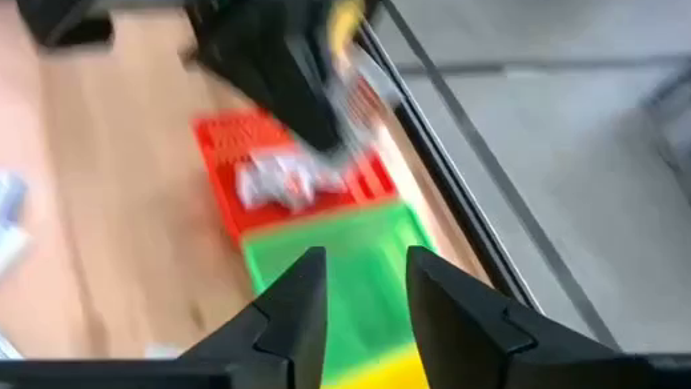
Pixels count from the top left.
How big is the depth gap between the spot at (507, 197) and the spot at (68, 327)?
approx. 1.50 metres
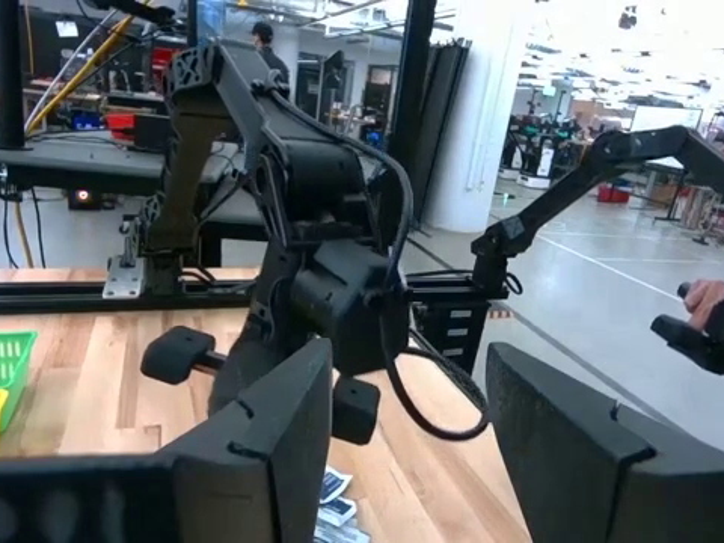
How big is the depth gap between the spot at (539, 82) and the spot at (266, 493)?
approx. 4.48 metres
